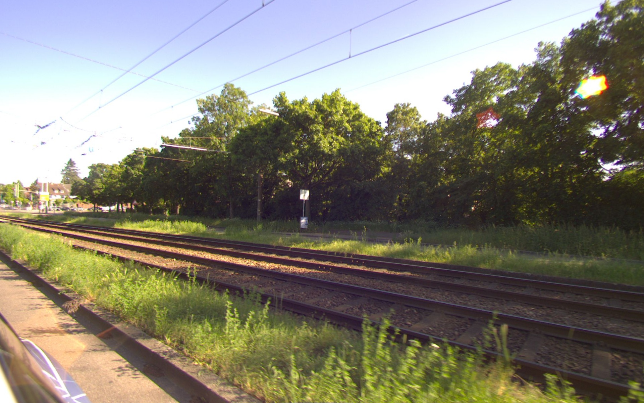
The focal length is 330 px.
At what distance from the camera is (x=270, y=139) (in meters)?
27.0

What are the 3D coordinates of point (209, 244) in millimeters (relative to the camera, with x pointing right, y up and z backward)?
(-4876, -1942, -15127)

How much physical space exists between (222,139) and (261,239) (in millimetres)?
25947

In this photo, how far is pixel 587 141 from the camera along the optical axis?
18.9m

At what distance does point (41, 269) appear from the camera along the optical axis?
704 cm

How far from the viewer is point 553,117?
1962cm

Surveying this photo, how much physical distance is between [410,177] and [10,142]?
2856cm

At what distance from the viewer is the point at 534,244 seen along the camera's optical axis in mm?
14248

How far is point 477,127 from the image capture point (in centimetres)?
2326

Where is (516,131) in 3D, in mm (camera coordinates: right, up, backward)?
(14188, 4781, -23761)

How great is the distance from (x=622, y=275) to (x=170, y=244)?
14.7m

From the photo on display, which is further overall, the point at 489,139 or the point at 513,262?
the point at 489,139

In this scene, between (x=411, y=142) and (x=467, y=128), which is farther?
(x=411, y=142)

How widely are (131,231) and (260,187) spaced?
15.0 metres

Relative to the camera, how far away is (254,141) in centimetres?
2714

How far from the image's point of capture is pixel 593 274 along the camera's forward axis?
7.12 m

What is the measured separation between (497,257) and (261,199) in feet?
96.7

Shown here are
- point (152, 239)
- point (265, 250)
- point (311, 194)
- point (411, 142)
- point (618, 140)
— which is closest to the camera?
point (265, 250)

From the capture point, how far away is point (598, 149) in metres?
17.3

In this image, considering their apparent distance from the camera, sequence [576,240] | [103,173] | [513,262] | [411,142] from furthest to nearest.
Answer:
[103,173]
[411,142]
[576,240]
[513,262]

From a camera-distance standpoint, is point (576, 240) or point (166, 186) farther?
point (166, 186)

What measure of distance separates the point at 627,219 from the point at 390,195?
14232 mm

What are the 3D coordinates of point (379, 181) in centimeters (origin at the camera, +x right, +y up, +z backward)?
(538, 159, -2900)
